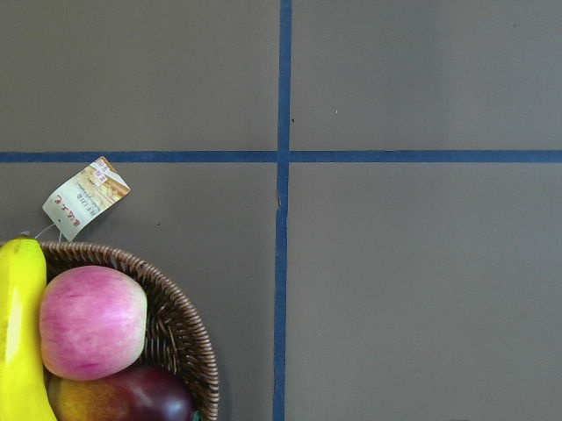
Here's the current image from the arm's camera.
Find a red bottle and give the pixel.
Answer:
I'd need a view that shows the red bottle, and this one doesn't.
If I'm looking through this camera, how far away is the surface at (545, 47) in cm?
Answer:
33.1 cm
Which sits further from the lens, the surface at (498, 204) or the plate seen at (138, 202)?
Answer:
There isn't a plate in this view.
Locate a pink apple with one point.
Answer:
(91, 320)
How far does the camera sit from the surface at (324, 209) in cm?
Answer:
34.8 cm
